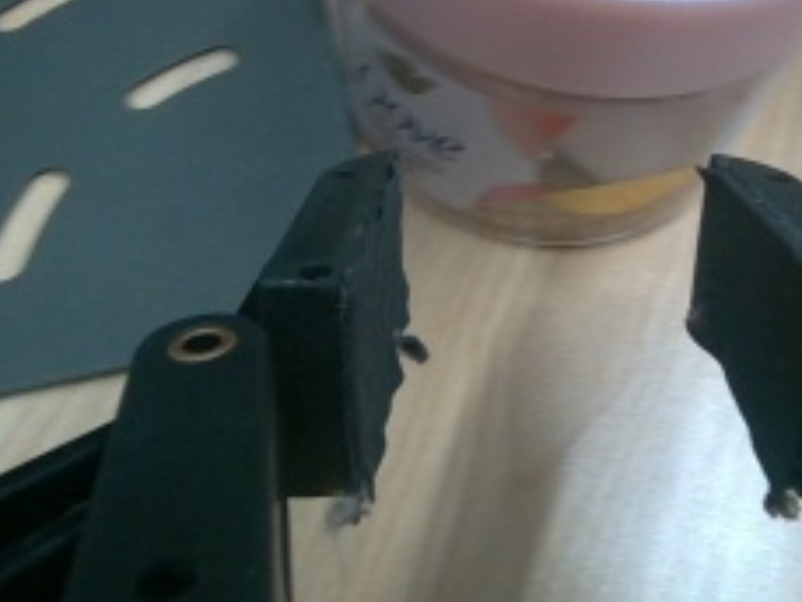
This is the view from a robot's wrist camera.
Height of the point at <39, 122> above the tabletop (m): 0.000
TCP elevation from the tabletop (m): 0.040
